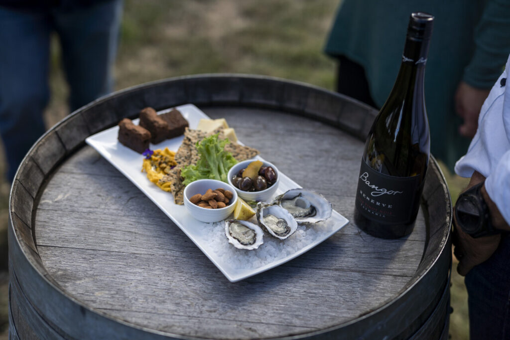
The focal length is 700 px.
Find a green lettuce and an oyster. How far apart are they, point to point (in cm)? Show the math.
Green lettuce: at (210, 161), depth ≈ 97.4 cm
Oyster: at (305, 205), depth ≈ 91.7 cm
Difference across the image ≈ 14.0 cm
Depth difference = 97.4 - 91.7 = 5.7 cm
Total distance = √(difference across the image² + depth difference²) = √(14.0² + 5.7²) = 15.1 cm
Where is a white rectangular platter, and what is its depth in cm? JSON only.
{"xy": [214, 231], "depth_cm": 88.7}
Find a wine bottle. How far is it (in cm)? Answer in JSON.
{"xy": [397, 146], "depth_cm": 90.9}
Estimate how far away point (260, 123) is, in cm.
114.5
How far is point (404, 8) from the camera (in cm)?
119.8
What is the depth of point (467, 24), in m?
1.18
